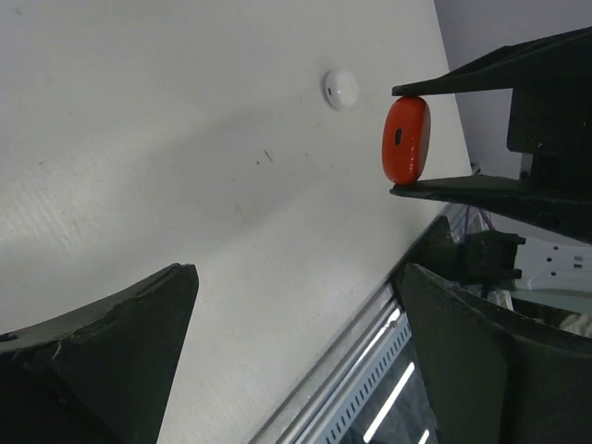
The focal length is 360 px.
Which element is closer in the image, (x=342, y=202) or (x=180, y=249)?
(x=180, y=249)

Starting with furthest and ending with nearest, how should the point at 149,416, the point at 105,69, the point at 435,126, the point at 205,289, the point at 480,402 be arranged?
the point at 435,126 → the point at 205,289 → the point at 105,69 → the point at 149,416 → the point at 480,402

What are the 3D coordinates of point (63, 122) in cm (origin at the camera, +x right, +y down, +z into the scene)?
(-16.4, -7.3, 25.3)

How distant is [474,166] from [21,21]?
2.559ft

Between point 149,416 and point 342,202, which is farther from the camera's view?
point 342,202

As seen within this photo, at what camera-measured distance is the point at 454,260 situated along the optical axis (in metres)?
0.541

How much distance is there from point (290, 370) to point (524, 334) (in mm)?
356

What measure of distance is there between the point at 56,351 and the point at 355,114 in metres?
0.463

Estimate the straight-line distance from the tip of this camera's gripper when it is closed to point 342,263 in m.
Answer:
0.318

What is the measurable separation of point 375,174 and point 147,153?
316 mm

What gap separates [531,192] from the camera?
177 mm

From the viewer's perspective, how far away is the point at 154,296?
110 mm

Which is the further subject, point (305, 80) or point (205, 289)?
point (305, 80)

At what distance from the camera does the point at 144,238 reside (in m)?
0.292

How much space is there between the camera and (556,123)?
7.51 inches

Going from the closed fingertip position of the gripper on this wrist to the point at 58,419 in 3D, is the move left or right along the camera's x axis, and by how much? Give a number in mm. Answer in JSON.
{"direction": "left", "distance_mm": 46}

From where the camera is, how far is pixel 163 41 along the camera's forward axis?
11.90 inches

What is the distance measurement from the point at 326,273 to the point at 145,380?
346mm

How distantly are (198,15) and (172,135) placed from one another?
0.116 m

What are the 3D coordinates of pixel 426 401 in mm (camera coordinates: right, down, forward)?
(222, 300, 612)

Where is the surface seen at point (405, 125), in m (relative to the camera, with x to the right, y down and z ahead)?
(0.056, -0.051, 0.184)

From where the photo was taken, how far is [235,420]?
1.148 feet

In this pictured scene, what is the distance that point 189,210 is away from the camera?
31.8cm

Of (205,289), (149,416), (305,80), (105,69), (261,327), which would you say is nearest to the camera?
(149,416)

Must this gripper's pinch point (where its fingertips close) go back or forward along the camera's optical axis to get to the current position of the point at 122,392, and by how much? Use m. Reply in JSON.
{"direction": "back", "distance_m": 0.058}

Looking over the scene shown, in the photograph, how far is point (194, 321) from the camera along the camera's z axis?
321mm

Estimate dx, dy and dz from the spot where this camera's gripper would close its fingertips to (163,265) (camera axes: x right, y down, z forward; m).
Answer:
(-0.111, 0.015, 0.153)
